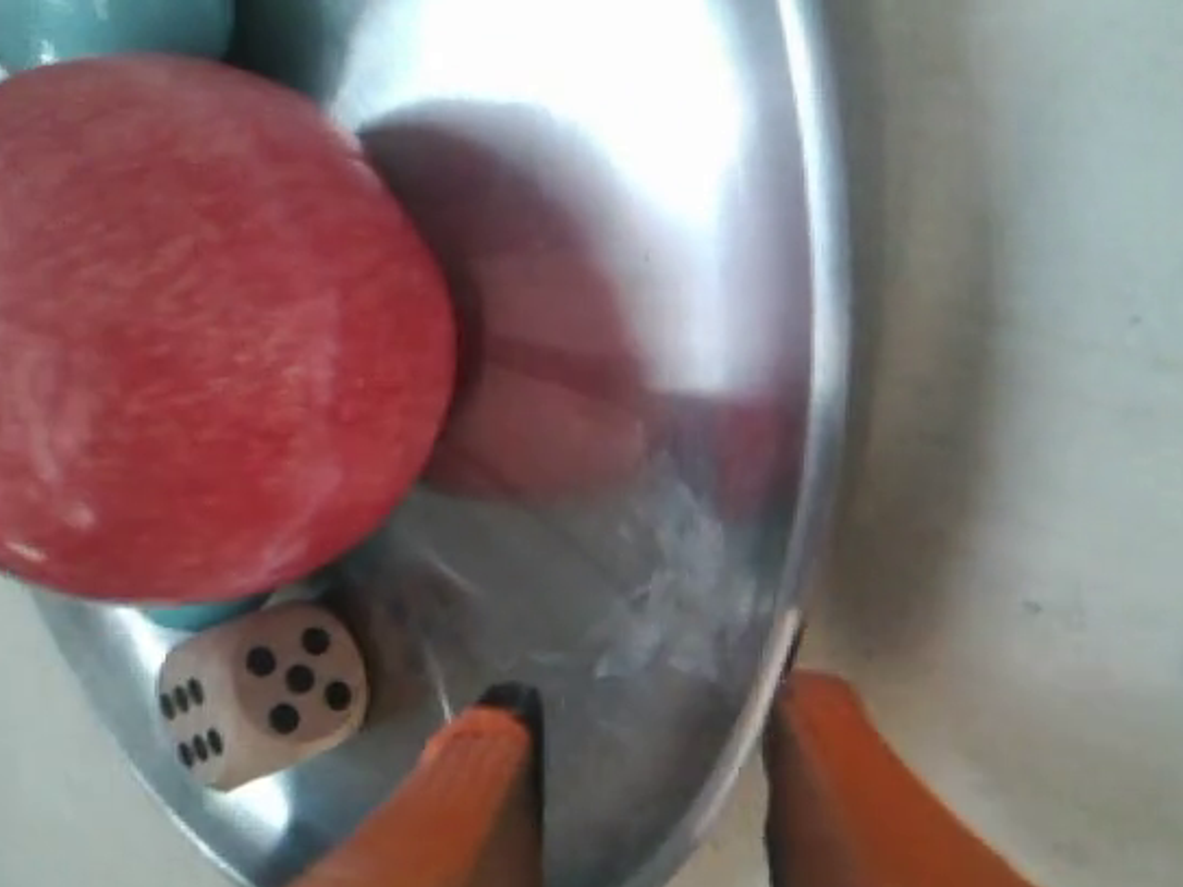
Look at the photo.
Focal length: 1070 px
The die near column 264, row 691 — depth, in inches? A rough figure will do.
8 in
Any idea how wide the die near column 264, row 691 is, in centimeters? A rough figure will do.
4 cm
